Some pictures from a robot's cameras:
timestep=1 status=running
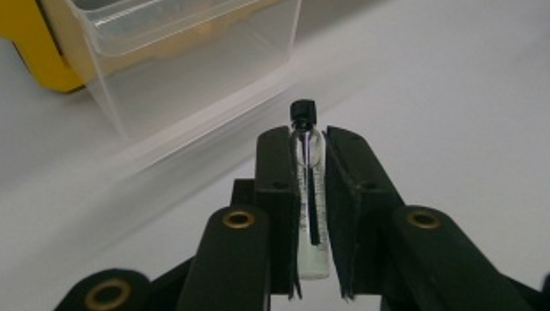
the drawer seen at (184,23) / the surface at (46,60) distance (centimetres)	10.8
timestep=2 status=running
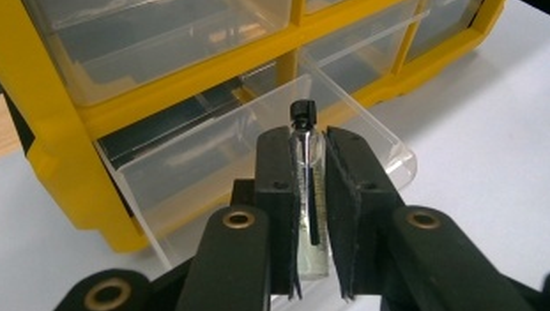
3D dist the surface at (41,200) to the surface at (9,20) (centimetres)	19.0
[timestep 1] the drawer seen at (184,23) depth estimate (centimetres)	14.8
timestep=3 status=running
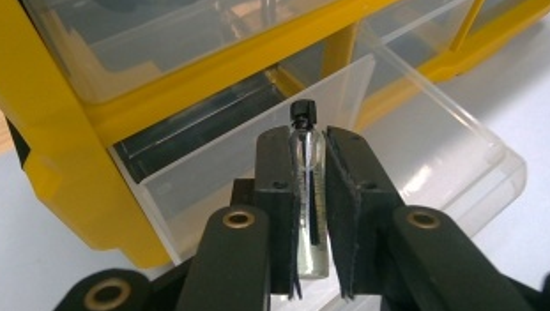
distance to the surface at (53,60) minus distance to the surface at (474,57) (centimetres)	-19.3
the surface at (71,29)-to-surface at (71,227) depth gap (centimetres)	4.0
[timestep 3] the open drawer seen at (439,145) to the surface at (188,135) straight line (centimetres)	16.9
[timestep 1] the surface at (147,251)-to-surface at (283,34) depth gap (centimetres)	4.2
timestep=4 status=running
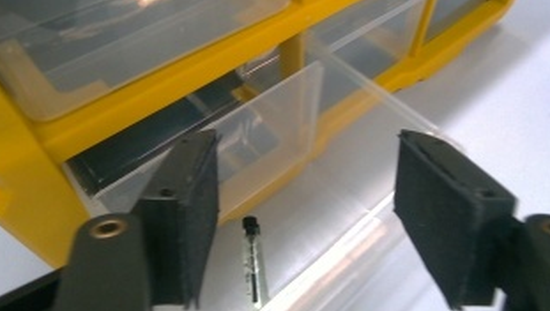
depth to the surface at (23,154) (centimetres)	11.4
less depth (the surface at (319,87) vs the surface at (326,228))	surface at (319,87)
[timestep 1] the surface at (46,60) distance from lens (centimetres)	20.6
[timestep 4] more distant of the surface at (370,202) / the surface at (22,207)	surface at (370,202)
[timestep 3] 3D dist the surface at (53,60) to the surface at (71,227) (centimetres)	6.8
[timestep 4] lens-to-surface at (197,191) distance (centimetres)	8.1
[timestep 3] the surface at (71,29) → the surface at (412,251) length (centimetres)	9.6
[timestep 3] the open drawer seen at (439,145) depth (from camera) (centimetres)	26.4
